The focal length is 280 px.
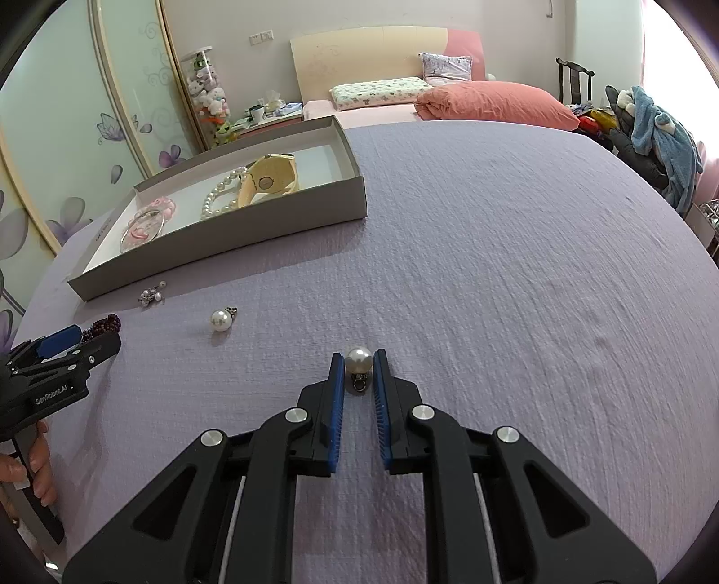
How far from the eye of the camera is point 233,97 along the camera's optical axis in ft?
5.24

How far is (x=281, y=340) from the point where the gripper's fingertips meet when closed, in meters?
0.05

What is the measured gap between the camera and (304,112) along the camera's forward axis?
1.59 metres

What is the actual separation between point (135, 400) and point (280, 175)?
222mm

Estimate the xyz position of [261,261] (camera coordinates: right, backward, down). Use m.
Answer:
(-0.070, -0.190, -0.022)

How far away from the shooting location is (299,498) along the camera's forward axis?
93 mm

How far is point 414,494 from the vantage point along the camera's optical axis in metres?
0.09

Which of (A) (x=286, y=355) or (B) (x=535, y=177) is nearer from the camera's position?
(A) (x=286, y=355)

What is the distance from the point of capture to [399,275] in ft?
0.54

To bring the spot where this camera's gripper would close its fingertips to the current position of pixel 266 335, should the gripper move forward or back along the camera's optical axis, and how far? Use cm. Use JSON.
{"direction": "forward", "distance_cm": 2.0}

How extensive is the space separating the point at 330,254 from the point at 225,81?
89.86 inches

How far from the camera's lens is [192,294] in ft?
0.58

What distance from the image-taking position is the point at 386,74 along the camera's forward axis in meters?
1.62

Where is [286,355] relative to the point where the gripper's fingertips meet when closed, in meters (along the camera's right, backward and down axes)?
(-0.040, -0.011, -0.003)

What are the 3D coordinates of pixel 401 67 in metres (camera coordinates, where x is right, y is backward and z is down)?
(0.315, -1.575, -1.697)

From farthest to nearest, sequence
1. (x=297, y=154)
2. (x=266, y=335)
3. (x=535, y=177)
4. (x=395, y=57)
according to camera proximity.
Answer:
1. (x=395, y=57)
2. (x=297, y=154)
3. (x=535, y=177)
4. (x=266, y=335)

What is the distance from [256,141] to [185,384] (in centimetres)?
32.0

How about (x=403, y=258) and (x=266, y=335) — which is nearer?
(x=266, y=335)

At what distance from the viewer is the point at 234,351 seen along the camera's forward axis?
5.69 inches

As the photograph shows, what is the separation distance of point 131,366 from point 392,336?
182mm

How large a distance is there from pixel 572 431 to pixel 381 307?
0.12 metres

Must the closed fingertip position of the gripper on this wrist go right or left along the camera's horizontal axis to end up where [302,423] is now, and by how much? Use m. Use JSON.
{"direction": "left", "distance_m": 0.017}

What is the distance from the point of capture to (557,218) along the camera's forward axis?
0.614ft

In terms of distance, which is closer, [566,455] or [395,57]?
[566,455]

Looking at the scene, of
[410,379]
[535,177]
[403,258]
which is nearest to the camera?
[410,379]

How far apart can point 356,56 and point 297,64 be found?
431 mm

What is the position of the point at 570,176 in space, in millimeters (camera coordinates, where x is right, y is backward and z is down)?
(248, -235, -136)
